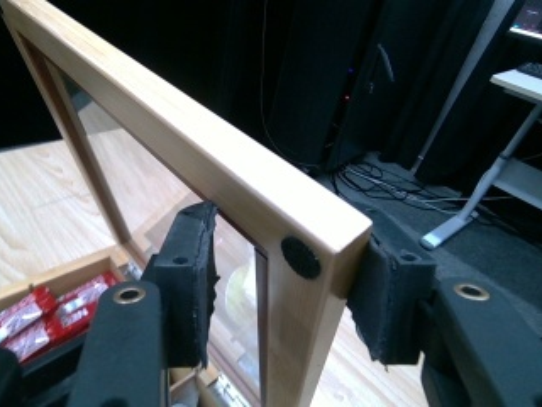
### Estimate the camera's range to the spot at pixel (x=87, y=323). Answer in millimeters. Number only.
291

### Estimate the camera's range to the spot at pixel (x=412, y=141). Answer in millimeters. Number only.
2107

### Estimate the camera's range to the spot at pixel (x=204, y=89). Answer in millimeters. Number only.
1650

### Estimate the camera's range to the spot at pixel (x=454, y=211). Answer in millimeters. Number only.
1934

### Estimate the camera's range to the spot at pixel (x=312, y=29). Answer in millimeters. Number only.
1474

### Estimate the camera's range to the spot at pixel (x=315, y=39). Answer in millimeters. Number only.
1487

